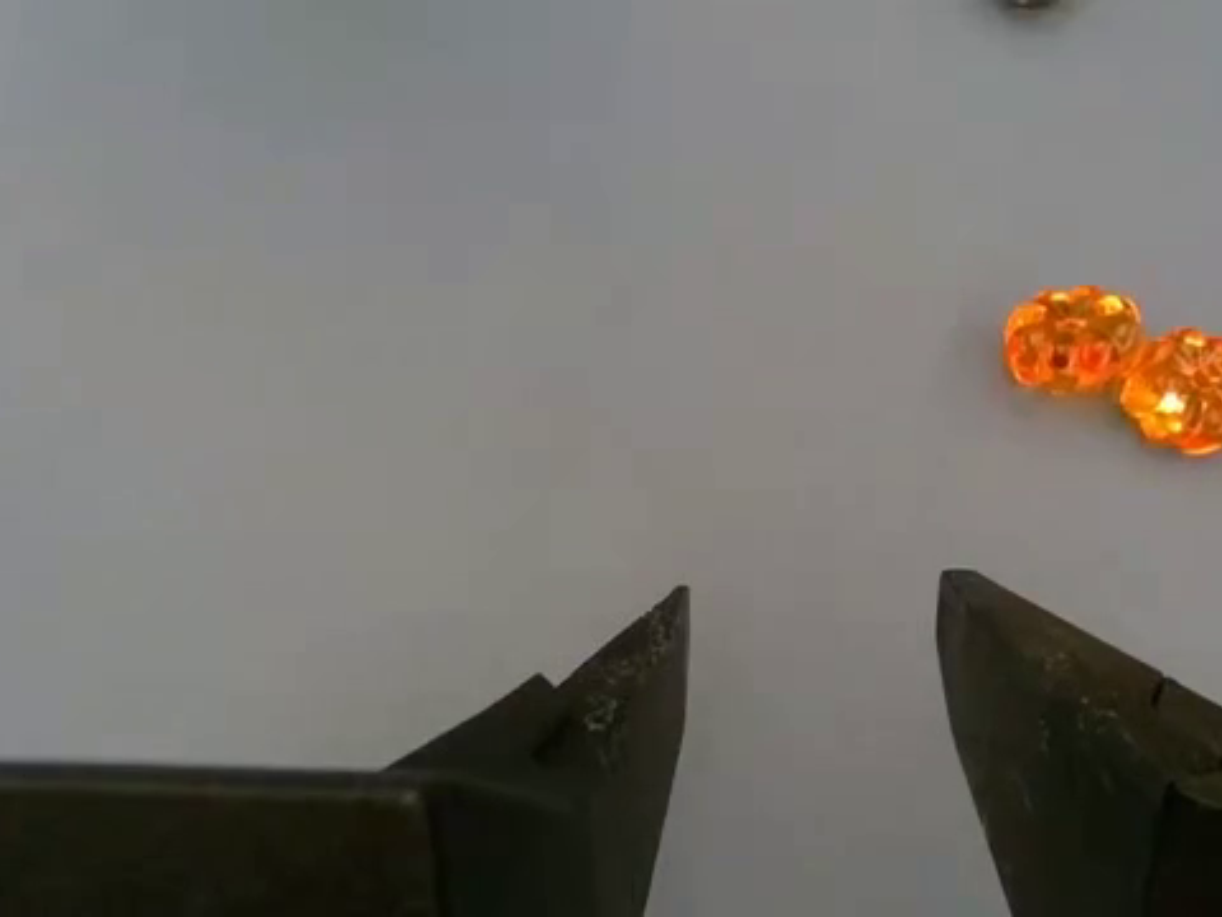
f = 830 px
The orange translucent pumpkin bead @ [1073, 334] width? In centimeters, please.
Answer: About 2.7 centimeters across.
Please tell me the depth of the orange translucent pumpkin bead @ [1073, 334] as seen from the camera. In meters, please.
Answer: Close to 0.159 meters.
